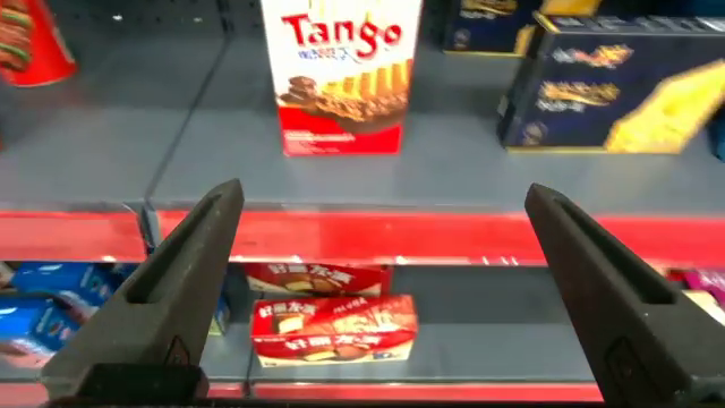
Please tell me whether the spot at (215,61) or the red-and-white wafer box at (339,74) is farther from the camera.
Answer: The spot at (215,61).
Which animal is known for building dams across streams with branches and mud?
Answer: The beaver is known for building dams across streams.
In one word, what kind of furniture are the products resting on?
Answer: Shelf
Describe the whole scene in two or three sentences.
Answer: Packaged snacks sit on two levels of grey shelving with red front edges. A white-and-red Tango box and a dark blue box stand on the upper level, while red packages and blue packages lie on the lower one. Two dark gripper fingers reach in from the left and right sides.
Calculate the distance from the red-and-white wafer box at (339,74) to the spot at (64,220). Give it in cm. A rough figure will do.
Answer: 23cm.
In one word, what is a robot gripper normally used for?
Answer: Grasping
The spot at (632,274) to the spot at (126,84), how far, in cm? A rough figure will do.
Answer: 46cm.
